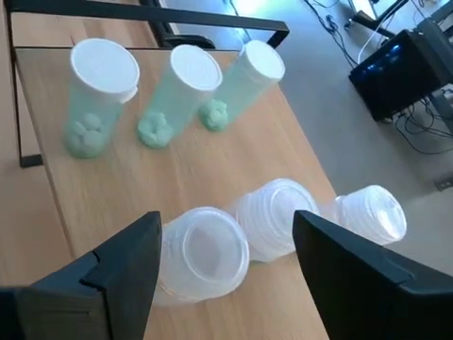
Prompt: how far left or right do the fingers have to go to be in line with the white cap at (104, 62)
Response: My estimate is 1.9 inches left.

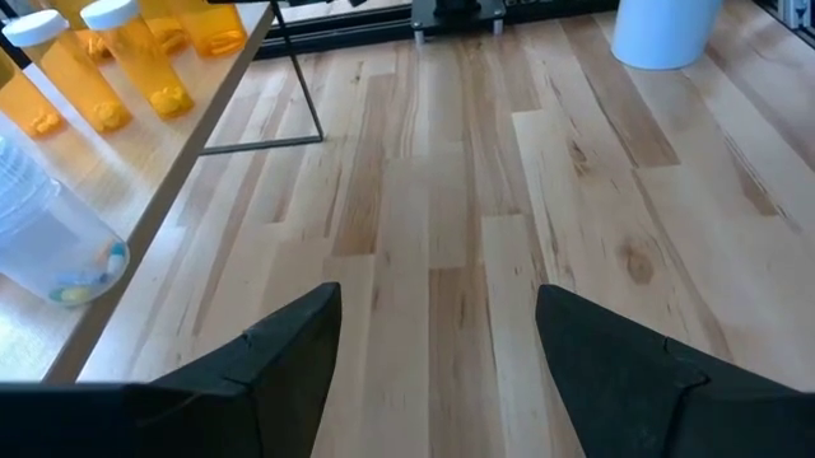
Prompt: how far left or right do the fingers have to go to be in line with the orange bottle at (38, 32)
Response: My estimate is 7.7 inches left.

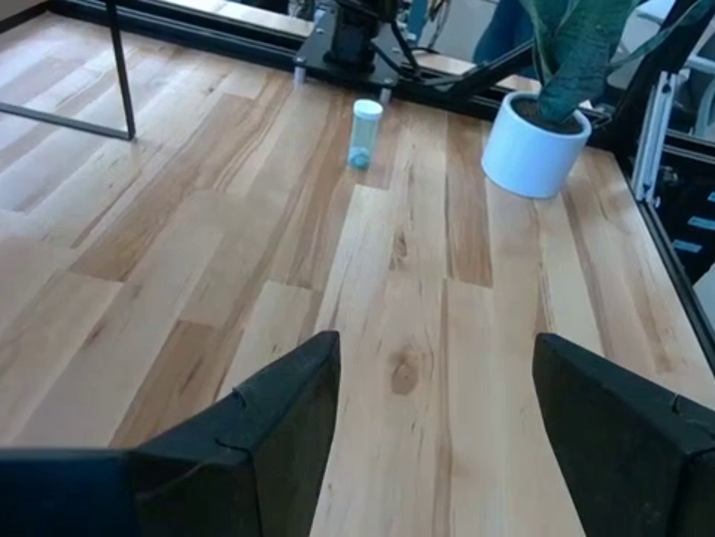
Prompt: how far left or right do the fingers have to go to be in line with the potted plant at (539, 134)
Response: My estimate is 4.8 inches right.

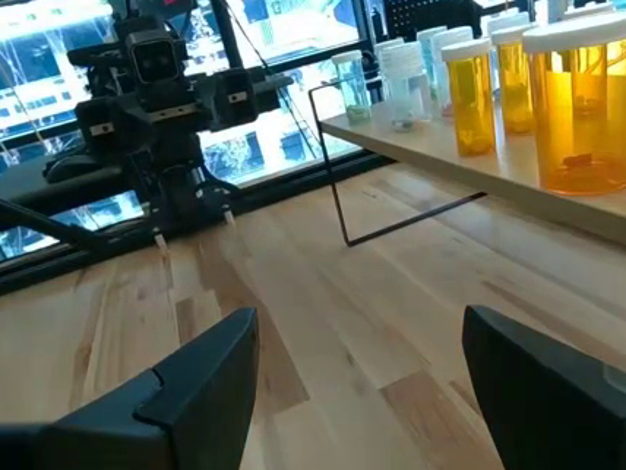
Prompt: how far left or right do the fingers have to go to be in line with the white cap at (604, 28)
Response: My estimate is 3.5 inches right.

